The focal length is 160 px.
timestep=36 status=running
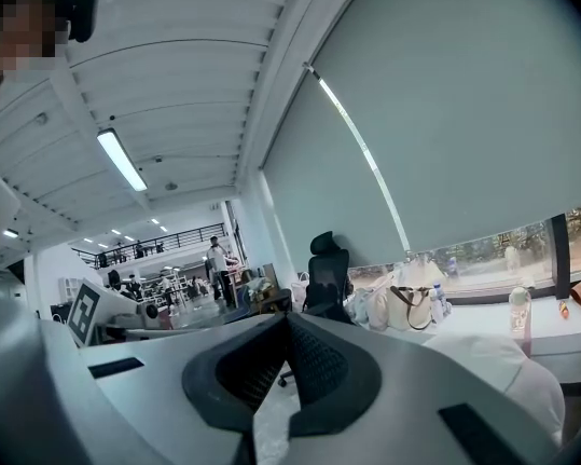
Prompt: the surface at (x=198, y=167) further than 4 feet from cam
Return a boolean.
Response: True

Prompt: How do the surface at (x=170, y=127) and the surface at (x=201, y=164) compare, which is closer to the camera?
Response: The surface at (x=170, y=127)

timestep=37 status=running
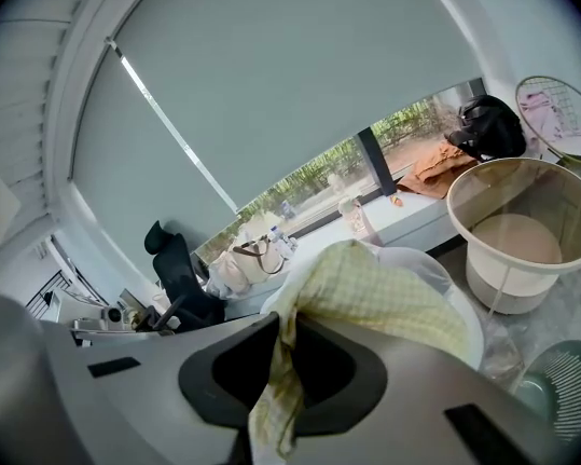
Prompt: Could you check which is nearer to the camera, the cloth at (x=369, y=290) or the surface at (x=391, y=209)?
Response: The cloth at (x=369, y=290)

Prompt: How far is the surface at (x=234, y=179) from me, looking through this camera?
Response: 2.8 feet

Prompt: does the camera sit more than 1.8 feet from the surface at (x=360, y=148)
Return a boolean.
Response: True

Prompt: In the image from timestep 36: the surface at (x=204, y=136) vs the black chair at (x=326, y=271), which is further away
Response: The surface at (x=204, y=136)

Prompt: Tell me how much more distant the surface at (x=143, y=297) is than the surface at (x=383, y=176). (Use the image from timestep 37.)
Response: 2.5 feet

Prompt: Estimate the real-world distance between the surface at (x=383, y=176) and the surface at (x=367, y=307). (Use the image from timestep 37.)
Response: 3.0 feet

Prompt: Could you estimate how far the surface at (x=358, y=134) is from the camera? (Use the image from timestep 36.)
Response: 3.3 feet

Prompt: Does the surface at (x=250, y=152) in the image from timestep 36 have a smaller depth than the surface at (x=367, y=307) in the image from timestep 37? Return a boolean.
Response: False

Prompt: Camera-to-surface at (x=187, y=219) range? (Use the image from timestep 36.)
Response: 13.0 feet

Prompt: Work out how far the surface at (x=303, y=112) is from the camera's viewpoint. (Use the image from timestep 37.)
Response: 2.1 feet

